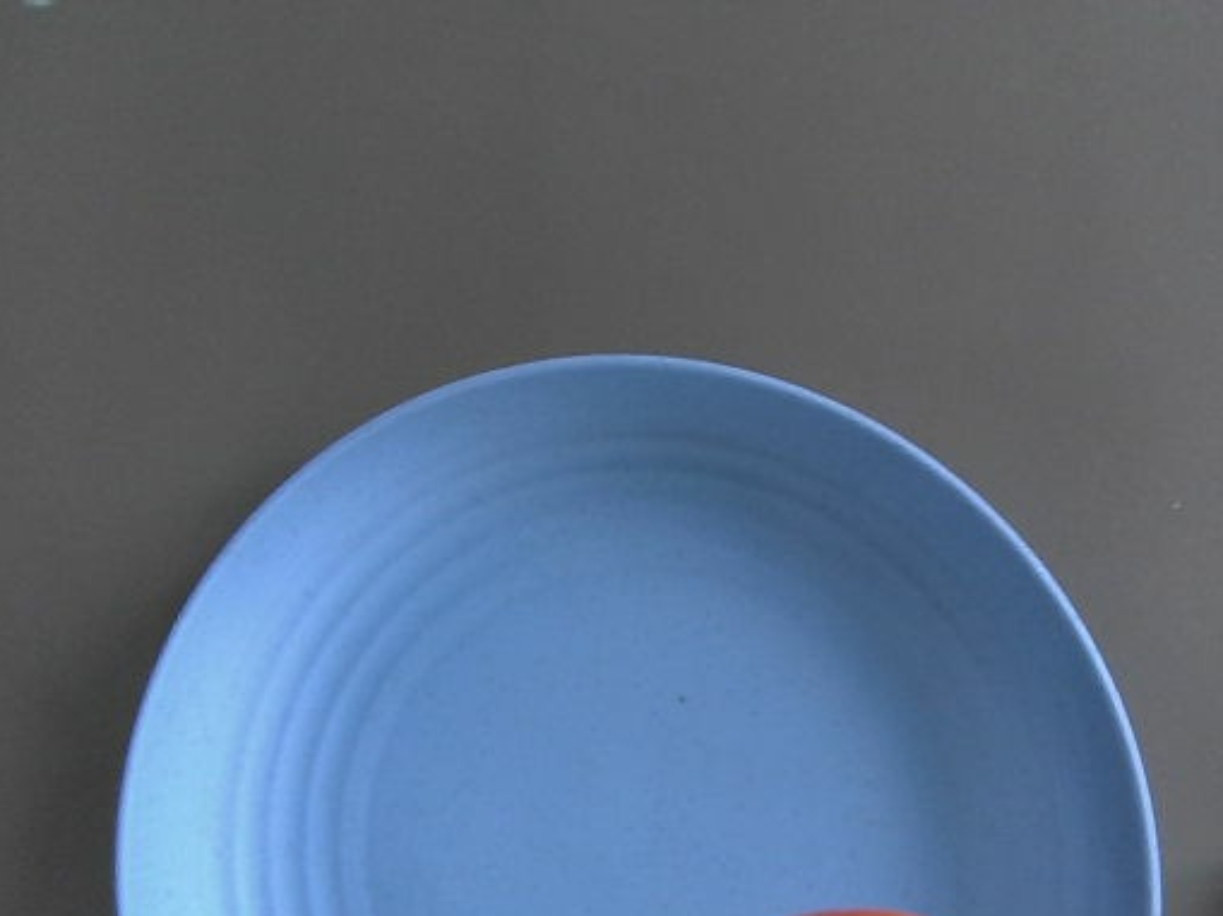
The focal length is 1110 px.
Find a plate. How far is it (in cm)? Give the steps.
Position in the image: (616, 662)
Endpoints: (124, 791), (1120, 708)
Span in the image = √((1120 - 124)² + (791 - 708)²) = 999 px
Actual span ≈ 22.0 cm
Distance from the camera = focal length · actual span / span in the image = 1110 · 22.0 / 999 = 24.4 cm
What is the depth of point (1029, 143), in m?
0.259
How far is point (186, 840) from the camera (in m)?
0.259
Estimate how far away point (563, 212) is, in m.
0.271
